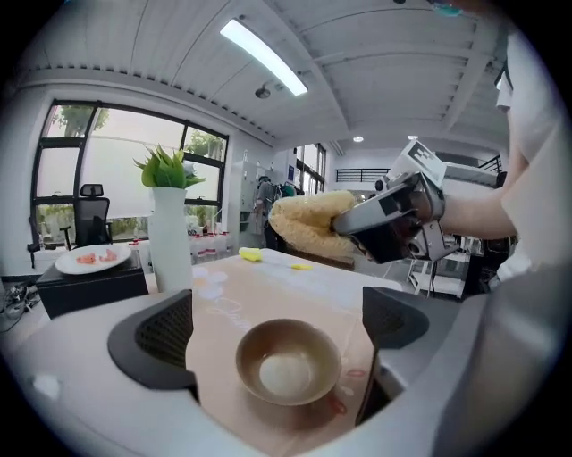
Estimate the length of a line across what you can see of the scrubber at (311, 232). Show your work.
Real size ≈ 6.0 cm
Edge pixels: (311, 196), (311, 253)
Size in pixels = 253 − 196 = 57 px
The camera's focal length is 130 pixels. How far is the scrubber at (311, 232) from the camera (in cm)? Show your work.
Distance from the camera = focal length × real size / size in pixels = 130 × 6.0 / 57 = 13.7 cm
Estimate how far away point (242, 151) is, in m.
2.758
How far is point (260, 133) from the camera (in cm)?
289.8
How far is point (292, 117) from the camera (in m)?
2.348
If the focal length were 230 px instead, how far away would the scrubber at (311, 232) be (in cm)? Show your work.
Distance from the camera = focal length × real size / size in pixels = 230 × 6.0 / 57 = 24.2 cm
